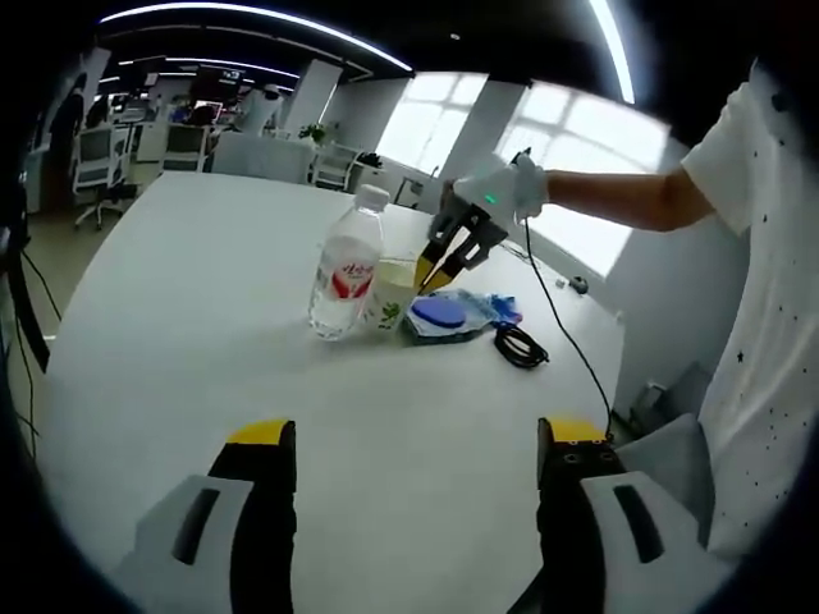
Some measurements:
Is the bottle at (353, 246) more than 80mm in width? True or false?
False.
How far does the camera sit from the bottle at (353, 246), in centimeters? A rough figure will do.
25cm.
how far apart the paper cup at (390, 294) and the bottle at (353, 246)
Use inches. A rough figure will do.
3in.
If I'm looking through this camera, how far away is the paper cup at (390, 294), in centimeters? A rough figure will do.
31cm.
